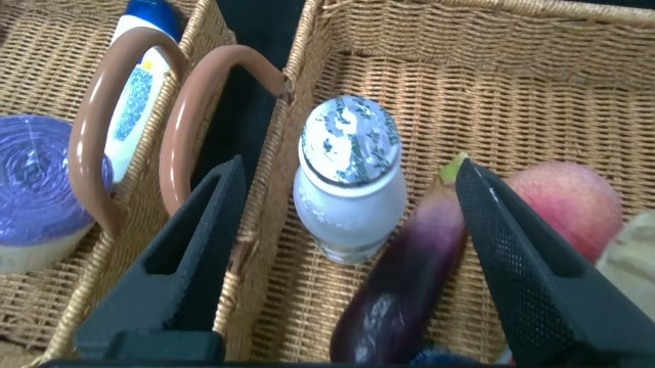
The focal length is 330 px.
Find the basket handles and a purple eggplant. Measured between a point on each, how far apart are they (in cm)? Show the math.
Basket handles: pixel (181, 133), depth ≈ 13.9 cm
Purple eggplant: pixel (409, 276), depth ≈ 18.5 cm
Difference in the image plane ≈ 12.9 cm
Depth difference = 18.5 - 13.9 = 4.6 cm
Distance = sqrt(difference in the image plane^2 + depth difference^2) = sqrt(12.9^2 + 4.6^2) = 13.7 cm
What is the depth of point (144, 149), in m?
0.205
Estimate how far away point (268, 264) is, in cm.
22.4
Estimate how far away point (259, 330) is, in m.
0.221
